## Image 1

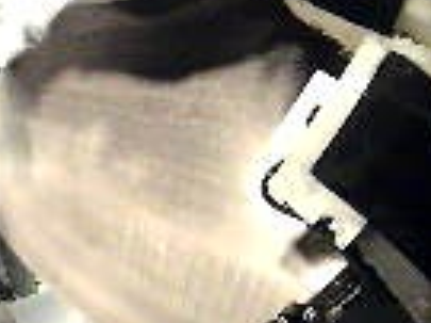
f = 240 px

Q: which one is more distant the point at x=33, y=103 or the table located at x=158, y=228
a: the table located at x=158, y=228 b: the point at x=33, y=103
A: b
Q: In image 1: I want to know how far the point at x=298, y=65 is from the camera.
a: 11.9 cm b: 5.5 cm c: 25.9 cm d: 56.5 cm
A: a
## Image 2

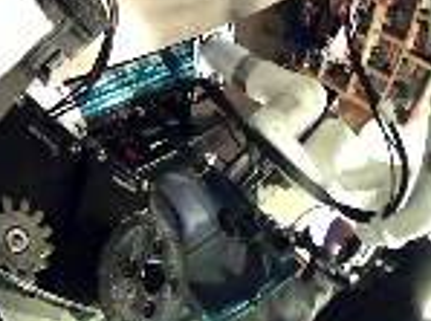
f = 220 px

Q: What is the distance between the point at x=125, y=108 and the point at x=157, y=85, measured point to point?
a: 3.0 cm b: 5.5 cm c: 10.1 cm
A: c
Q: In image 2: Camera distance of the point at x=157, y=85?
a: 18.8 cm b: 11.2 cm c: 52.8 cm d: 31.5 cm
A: c
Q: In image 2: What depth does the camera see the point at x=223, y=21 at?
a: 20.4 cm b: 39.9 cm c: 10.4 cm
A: b
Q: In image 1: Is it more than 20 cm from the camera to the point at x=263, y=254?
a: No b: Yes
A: a
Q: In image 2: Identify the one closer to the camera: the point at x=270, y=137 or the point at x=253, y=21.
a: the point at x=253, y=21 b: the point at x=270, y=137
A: b
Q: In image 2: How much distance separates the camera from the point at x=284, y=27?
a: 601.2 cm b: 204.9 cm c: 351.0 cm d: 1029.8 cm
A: b
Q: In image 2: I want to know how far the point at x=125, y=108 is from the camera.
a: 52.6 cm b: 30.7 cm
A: a
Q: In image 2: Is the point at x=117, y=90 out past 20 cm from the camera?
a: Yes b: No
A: a
